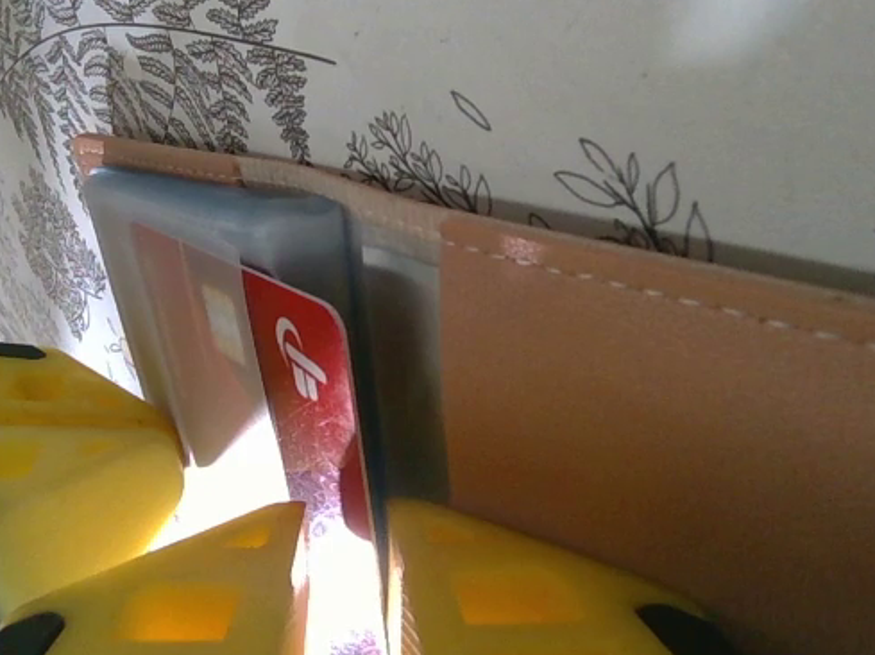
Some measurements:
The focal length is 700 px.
The alignment correction needed for the card holder at (688, 423) in the gripper's frame is 3.0 centimeters right and 3.3 centimeters up.
